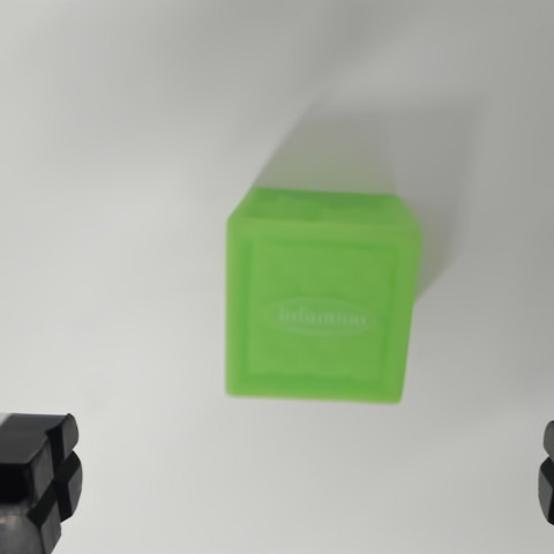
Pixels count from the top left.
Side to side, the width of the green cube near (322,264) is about 0.053 m.
